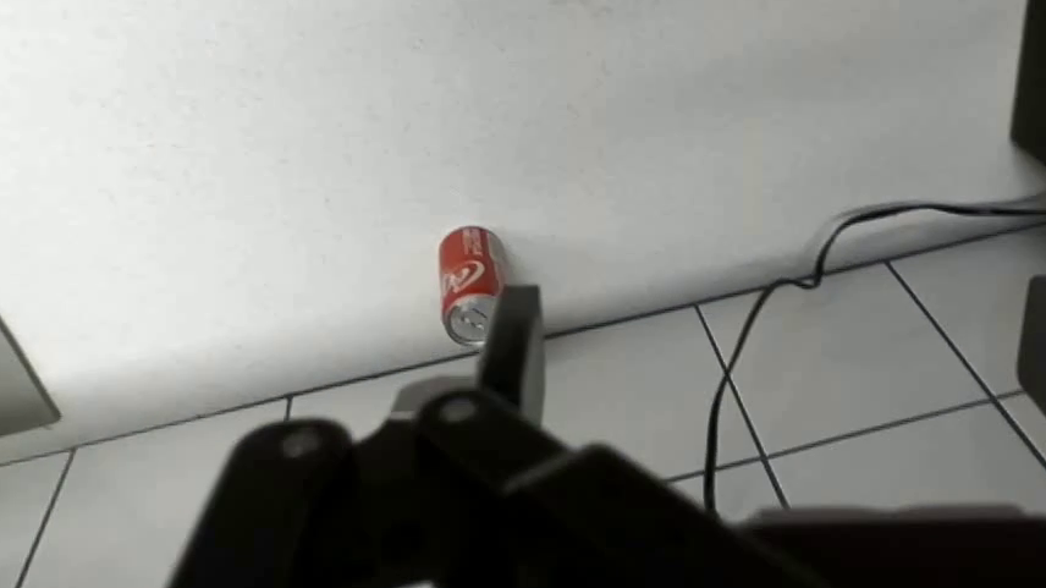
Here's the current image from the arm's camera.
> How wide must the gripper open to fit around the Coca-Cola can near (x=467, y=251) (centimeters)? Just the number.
5.0
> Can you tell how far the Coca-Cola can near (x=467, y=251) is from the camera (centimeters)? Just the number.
77.1
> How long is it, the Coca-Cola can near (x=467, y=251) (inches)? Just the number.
4.2
